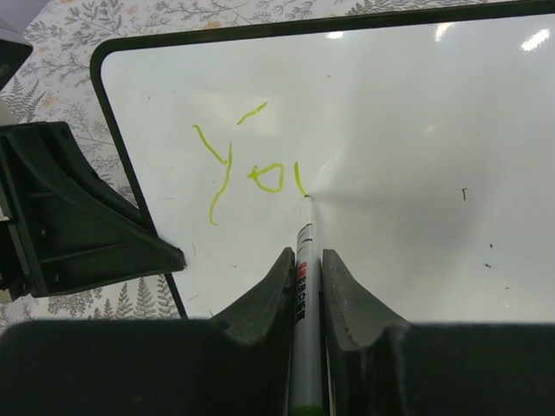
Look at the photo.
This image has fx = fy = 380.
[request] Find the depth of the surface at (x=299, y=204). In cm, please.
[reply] Around 21.5 cm.
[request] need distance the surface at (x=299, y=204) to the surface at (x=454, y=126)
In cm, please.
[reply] Around 9.2 cm.
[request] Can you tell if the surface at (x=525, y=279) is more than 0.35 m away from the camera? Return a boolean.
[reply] False
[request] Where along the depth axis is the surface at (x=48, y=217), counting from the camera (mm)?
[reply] Around 236 mm.
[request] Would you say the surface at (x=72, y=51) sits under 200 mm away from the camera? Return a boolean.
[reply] False
